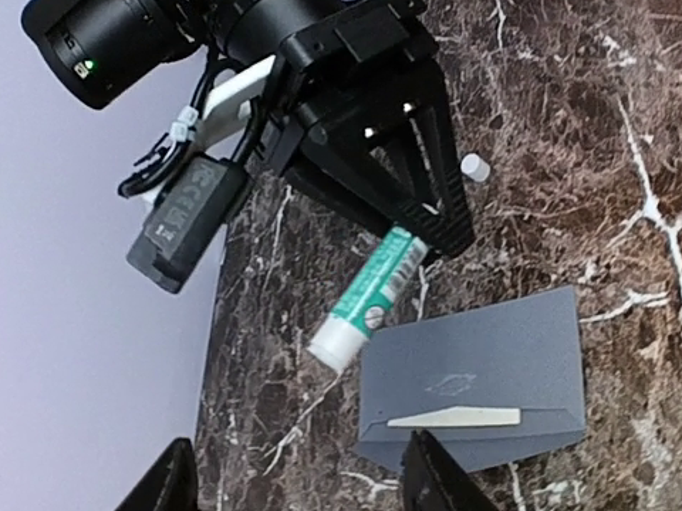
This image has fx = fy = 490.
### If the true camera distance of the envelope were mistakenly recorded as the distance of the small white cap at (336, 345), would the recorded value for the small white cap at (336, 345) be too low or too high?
Too high

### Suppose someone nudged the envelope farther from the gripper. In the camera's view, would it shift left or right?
Right

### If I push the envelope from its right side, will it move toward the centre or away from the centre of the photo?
Toward the centre

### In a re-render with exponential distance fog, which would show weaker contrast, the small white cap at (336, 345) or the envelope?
The envelope

